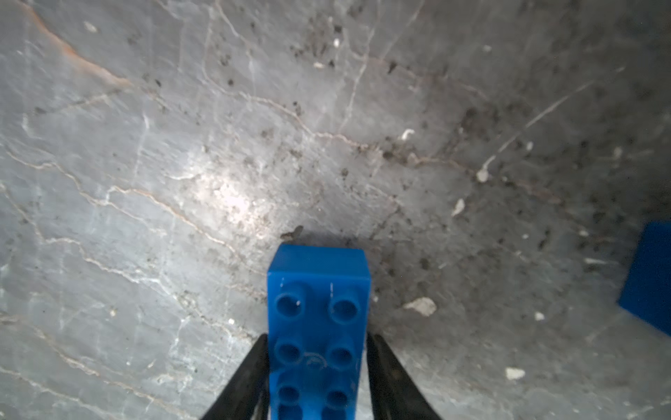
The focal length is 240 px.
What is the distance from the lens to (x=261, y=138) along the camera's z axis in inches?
3.04

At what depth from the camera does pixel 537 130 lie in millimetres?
72

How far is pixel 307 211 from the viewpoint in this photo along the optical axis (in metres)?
0.08

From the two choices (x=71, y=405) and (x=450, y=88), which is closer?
(x=450, y=88)

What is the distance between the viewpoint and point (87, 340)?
106mm

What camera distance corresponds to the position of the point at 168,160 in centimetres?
8.1

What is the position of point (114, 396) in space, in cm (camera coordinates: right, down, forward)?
(-10.3, 8.6, 11.6)

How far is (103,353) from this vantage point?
10.8 centimetres

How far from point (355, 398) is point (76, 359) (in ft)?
0.43

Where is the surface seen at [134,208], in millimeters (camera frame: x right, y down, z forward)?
(-69, -1, 86)

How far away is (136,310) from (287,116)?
0.10 meters

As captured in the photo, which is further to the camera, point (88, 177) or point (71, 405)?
point (71, 405)

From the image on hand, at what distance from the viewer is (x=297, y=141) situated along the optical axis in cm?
7.7

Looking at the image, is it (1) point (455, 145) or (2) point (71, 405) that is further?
(2) point (71, 405)

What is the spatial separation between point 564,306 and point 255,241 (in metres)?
0.12

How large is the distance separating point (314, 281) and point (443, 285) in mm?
51

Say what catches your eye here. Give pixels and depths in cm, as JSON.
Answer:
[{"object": "long blue lego brick", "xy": [316, 290], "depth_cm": 7.5}]

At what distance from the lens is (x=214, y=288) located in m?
0.10
